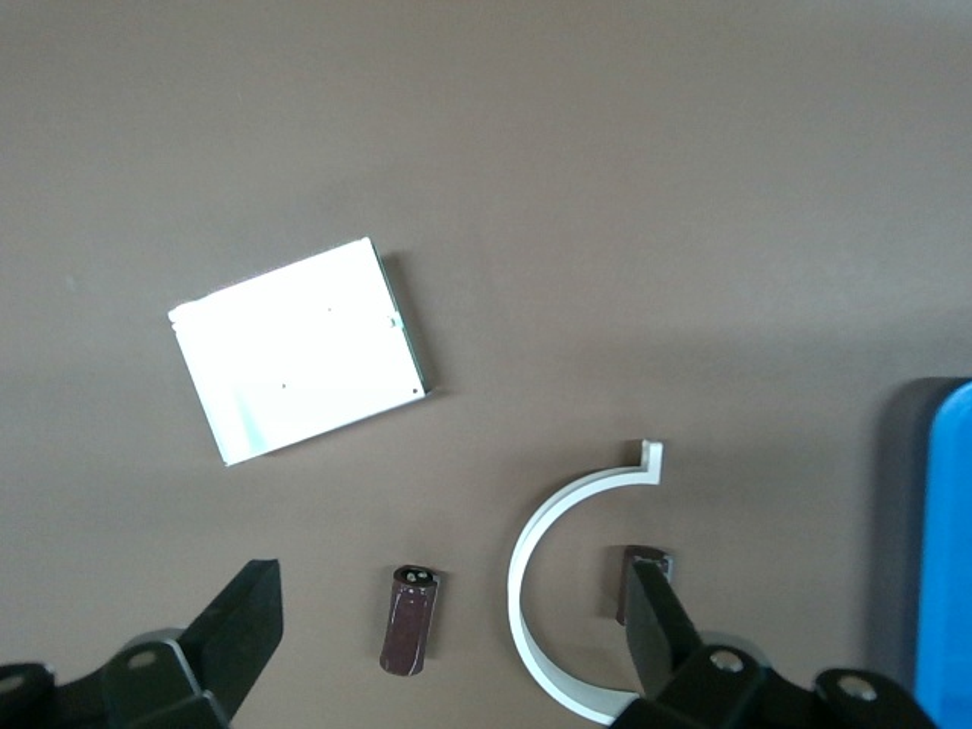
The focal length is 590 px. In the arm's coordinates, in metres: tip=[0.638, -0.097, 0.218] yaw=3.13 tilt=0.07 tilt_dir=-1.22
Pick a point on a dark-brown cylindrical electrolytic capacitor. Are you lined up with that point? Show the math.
Dark-brown cylindrical electrolytic capacitor: pixel (413, 583)
Where the gripper would land: (484, 456)
Error right in the picture ≈ -0.046 m
Error up in the picture ≈ -0.078 m
Picture right, in the arm's axes = (cos(yaw), sin(yaw)) = (cos(3.13), sin(3.13)) = (-1.000, 0.012)
Picture up, in the arm's axes = (-sin(yaw), cos(yaw)) = (-0.012, -1.000)
Move = error right × picture right + error up × picture up = -0.046 × (-1.000, 0.012) + (-0.078) × (-0.012, -1.000) = (0.047, 0.077) m
New position = tip + move = (0.638, -0.097) + (0.047, 0.077) = (0.685, -0.020) m
Length of the move = √(0.047² + 0.077²) = 0.090 m
Lined up (within 0.02 m)? 0.090 ≥ 0.02, so no
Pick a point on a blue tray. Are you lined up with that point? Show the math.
Blue tray: pixel (943, 672)
Where the gripper would land: (484, 456)
Error right in the picture ≈ 0.299 m
Error up in the picture ≈ -0.149 m
Picture right, in the arm's axes = (cos(yaw), sin(yaw)) = (cos(3.13), sin(3.13)) = (-1.000, 0.012)
Picture up, in the arm's axes = (-sin(yaw), cos(yaw)) = (-0.012, -1.000)
Move = error right × picture right + error up × picture up = 0.299 × (-1.000, 0.012) + (-0.149) × (-0.012, -1.000) = (-0.297, 0.153) m
New position = tip + move = (0.638, -0.097) + (-0.297, 0.153) = (0.341, 0.056) m
Length of the move = √((-0.297)² + 0.153²) = 0.334 m
Lined up (within 0.02 m)? 0.334 ≥ 0.02, so no
